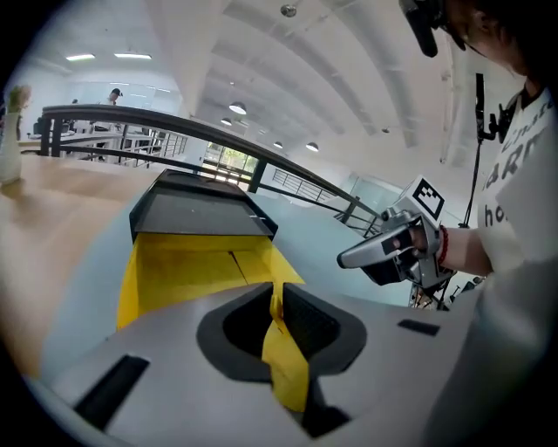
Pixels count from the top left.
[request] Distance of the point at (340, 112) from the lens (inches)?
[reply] approximately 129.2 inches
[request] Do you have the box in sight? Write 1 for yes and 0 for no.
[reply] 1
